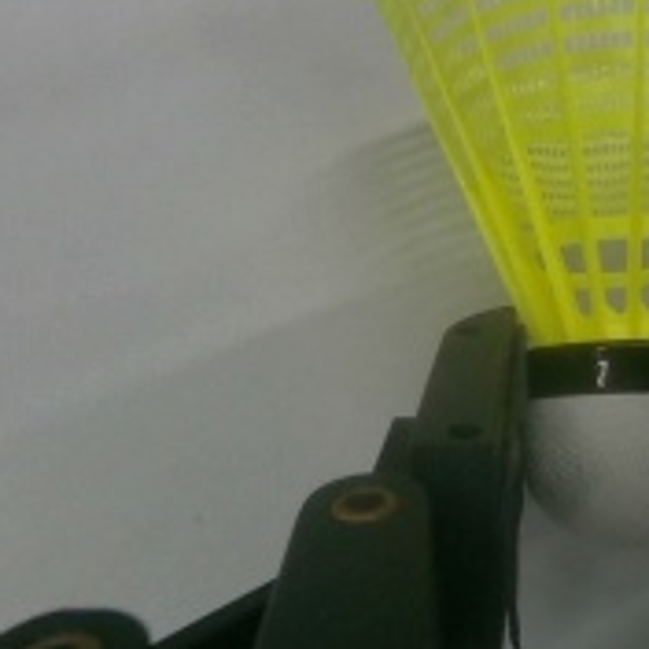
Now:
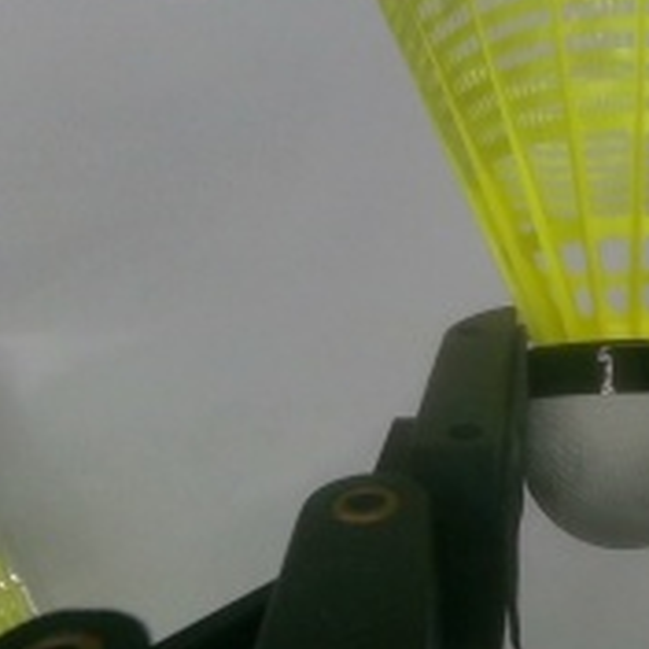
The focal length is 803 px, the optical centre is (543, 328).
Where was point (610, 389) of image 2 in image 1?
moved
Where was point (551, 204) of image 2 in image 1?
moved
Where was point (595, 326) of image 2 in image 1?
moved
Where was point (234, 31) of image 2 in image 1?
out of view
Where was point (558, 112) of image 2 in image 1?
moved
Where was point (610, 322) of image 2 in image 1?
moved
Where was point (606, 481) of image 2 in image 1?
moved
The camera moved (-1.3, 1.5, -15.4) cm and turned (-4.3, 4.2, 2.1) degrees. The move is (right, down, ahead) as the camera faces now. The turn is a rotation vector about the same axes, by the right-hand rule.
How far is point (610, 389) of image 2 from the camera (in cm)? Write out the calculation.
Match in image 1: it moved, so can't triangulate
Depth ~ 9.1 cm
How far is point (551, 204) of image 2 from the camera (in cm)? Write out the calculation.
Match in image 1: it moved, so can't triangulate
Depth ~ 9.4 cm
